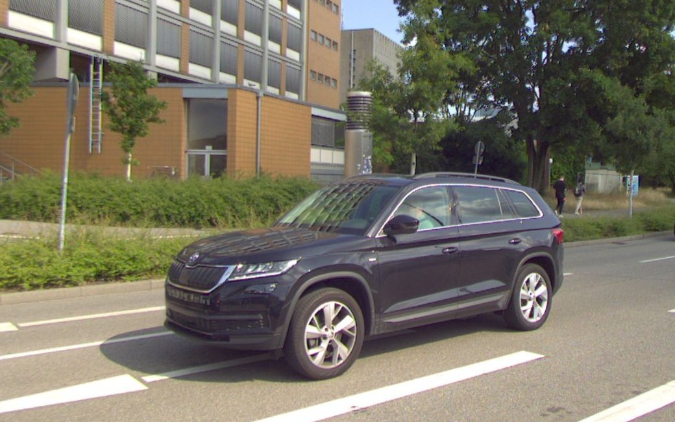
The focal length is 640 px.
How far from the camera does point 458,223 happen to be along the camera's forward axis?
247 inches

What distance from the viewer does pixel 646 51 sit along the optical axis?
105ft

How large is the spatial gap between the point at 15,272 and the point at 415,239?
611 centimetres

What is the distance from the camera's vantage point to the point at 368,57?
1407 cm

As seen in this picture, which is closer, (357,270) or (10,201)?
(357,270)

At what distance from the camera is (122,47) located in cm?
3781

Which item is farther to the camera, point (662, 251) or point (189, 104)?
point (189, 104)

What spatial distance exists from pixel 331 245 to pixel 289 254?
0.40 m

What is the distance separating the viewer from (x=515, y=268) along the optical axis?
258 inches

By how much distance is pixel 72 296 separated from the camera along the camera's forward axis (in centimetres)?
930

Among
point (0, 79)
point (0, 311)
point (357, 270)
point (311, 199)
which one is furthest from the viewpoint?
point (0, 79)

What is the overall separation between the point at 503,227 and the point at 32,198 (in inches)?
684

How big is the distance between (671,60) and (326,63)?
121 feet

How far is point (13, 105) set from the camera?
2972 centimetres

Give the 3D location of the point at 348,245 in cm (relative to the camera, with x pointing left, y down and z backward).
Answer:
(-10, 28, -533)

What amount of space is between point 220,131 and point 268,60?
2373cm

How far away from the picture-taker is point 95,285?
950cm

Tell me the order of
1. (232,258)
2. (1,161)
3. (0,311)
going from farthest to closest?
1. (1,161)
2. (0,311)
3. (232,258)

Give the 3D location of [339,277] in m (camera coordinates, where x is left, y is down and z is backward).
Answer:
(-0.02, 0.53, -5.43)

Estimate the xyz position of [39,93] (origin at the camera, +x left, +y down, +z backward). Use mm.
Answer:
(13189, -5048, -29317)

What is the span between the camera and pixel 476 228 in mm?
6300

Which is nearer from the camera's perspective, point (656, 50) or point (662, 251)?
point (662, 251)

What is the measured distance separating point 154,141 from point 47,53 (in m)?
9.84
